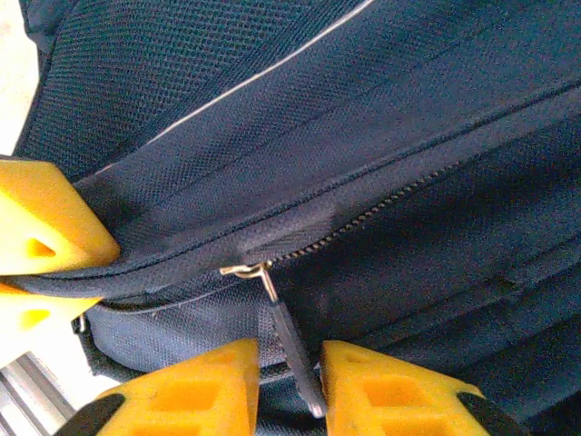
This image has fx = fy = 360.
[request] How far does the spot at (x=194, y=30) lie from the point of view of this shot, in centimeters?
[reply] Roughly 9.9 cm.
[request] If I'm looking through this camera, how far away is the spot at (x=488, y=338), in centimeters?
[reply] About 9.5 cm.
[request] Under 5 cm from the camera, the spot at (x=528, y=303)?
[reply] no
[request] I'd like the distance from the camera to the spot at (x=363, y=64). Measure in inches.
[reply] 3.5 in, roughly.
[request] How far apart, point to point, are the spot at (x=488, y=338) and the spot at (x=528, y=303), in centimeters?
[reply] Somewhere around 1.4 cm.
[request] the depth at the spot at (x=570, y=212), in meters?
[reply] That's 0.088 m.
